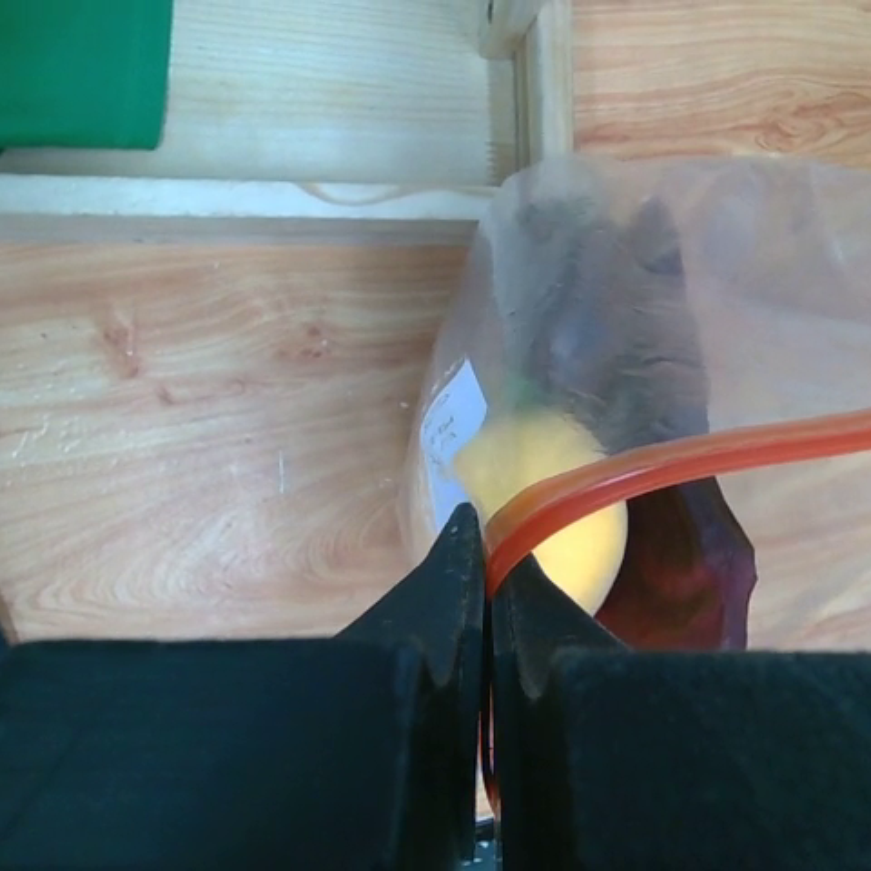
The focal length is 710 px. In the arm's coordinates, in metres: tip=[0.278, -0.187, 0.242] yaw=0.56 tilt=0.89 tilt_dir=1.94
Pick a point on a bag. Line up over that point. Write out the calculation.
Bag: at (782, 508)
Spot straight below the gripper: (395, 474)
Error right in the picture ≈ 0.234 m
Error up in the picture ≈ -0.019 m
Picture right, in the arm's axes = (cos(yaw), sin(yaw)) = (cos(0.56), sin(0.56)) = (0.847, 0.531)
Picture up, in the arm's axes = (-sin(yaw), cos(yaw)) = (-0.531, 0.847)
Move = error right × picture right + error up × picture up = 0.234 × (0.847, 0.531) + (-0.019) × (-0.531, 0.847) = (0.208, 0.108) m
Goal = tip + move = (0.278, -0.187) + (0.208, 0.108) = (0.486, -0.079) m
Distance to move = √(0.208² + 0.108²) = 0.234 m
Lined up before moving (within 0.02 m)? 0.234 ≥ 0.02, so no
